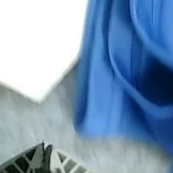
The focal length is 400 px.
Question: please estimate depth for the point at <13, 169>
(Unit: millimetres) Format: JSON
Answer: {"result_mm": 117}

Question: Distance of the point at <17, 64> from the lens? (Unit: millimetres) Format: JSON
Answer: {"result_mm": 157}

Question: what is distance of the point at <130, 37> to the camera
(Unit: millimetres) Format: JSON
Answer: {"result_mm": 168}

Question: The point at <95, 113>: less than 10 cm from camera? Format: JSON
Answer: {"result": false}

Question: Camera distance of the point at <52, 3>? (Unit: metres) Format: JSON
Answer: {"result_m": 0.149}

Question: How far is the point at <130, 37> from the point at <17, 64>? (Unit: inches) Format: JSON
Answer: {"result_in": 1.9}

